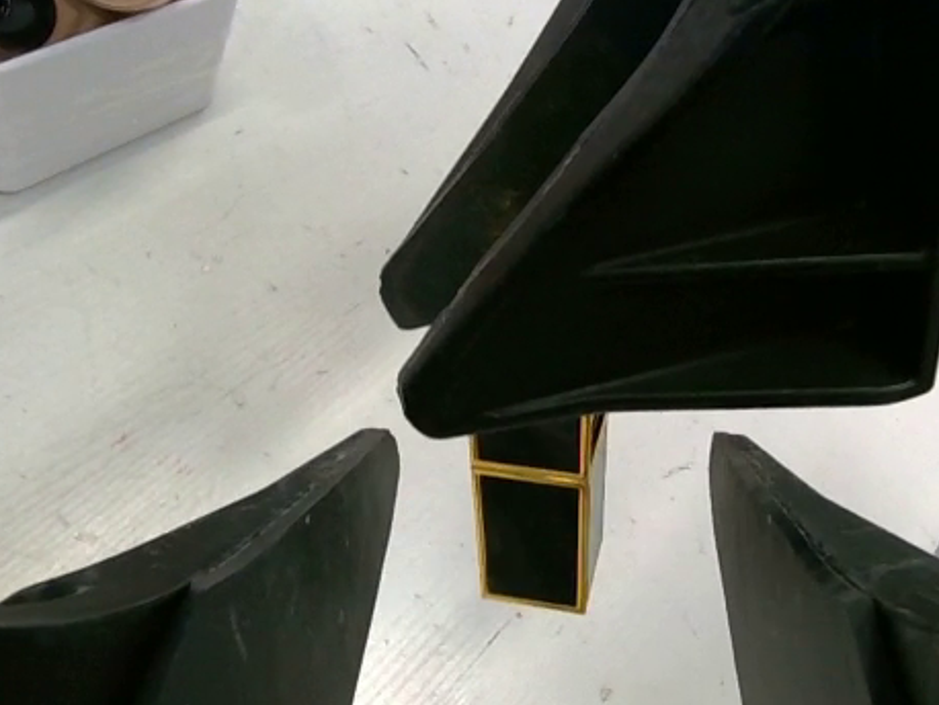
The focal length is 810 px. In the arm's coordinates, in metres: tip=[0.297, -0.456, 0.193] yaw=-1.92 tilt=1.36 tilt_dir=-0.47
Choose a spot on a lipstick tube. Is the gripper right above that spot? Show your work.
Lipstick tube: pixel (534, 537)
Where the gripper would land: (550, 450)
Gap right in the image ≈ 0.001 m
Gap up in the image ≈ -0.015 m
Image right, in the arm's axes = (cos(yaw), sin(yaw)) = (cos(-1.92), sin(-1.92)) = (-0.342, -0.940)
Image up, in the arm's axes = (-sin(yaw), cos(yaw)) = (0.940, -0.342)
Move = gap right × image right + gap up × image up = 0.001 × (-0.342, -0.940) + (-0.015) × (0.940, -0.342) = (-0.014, 0.004) m
New position = tip + move = (0.297, -0.456) + (-0.014, 0.004) = (0.283, -0.452) m
Length of the move = √((-0.014)² + 0.004²) = 0.015 m
Lined up (within 0.02 m)? 0.015 < 0.02, so yes
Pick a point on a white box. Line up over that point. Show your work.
White box: pixel (93, 76)
Where the gripper would land: (550, 450)
Gap right in the image ≈ -0.108 m
Gap up in the image ≈ 0.137 m
Image right, in the arm's axes = (cos(yaw), sin(yaw)) = (cos(-1.92), sin(-1.92)) = (-0.342, -0.940)
Image up, in the arm's axes = (-sin(yaw), cos(yaw)) = (0.940, -0.342)
Move = gap right × image right + gap up × image up = -0.108 × (-0.342, -0.940) + 0.137 × (0.940, -0.342) = (0.166, 0.055) m
New position = tip + move = (0.297, -0.456) + (0.166, 0.055) = (0.463, -0.401) m
Length of the move = √(0.166² + 0.055²) = 0.175 m
Lined up already (within 0.02 m)? 0.175 ≥ 0.02, so no
